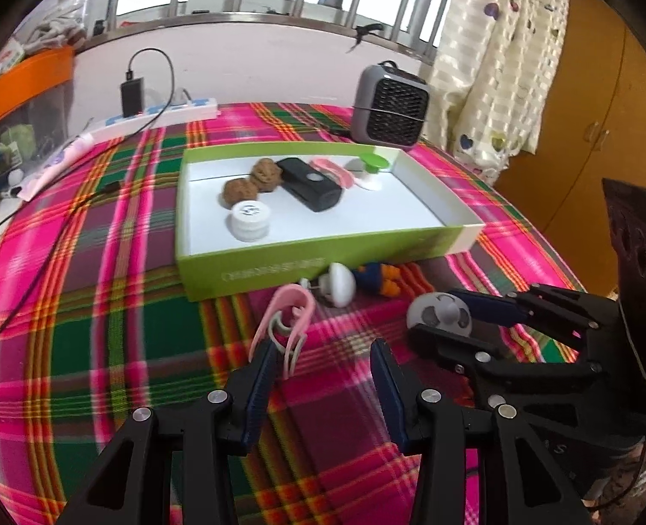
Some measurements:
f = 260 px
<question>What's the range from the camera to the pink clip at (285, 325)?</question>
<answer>That's 134 mm.</answer>
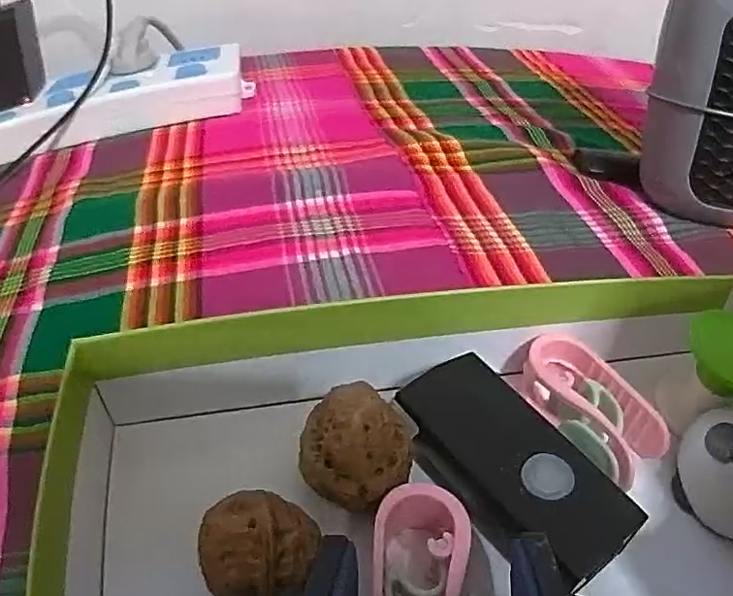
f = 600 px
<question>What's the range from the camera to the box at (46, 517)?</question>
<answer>That's 106 mm.</answer>
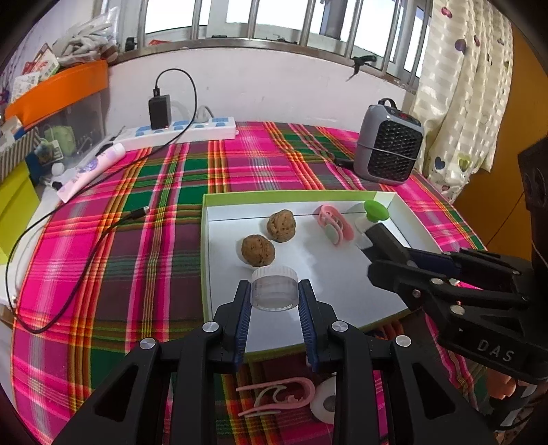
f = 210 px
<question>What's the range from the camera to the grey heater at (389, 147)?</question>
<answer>That's 268 mm.</answer>
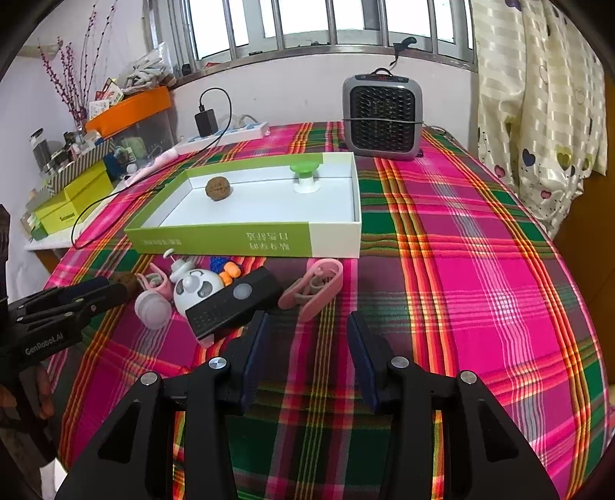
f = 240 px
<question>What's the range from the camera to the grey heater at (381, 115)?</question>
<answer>That's 272 mm.</answer>
